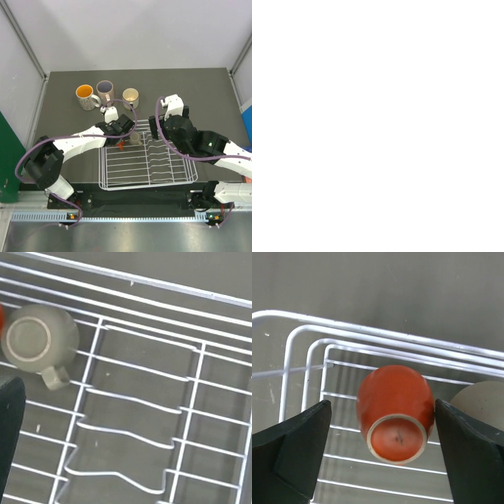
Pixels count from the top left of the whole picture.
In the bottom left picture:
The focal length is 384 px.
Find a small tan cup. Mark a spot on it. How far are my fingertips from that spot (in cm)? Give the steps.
Where the fingertips would meet: at (137, 385), depth ≈ 14.9 cm
Small tan cup: at (35, 338), depth ≈ 33.3 cm
Ahead = object depth - fingertip depth = 33.3 - 14.9 = 18.4 cm
Right of the fingertips ≈ -9.3 cm
Down from the fingertips ≈ -1.6 cm
Straight-line distance = sqrt(ahead^2 + right^2 + down^2) = sqrt(18.4^2 + (-9.3)^2 + (-1.6)^2) = 20.7 cm
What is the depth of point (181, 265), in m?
0.443
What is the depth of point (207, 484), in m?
0.381
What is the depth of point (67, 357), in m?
0.359
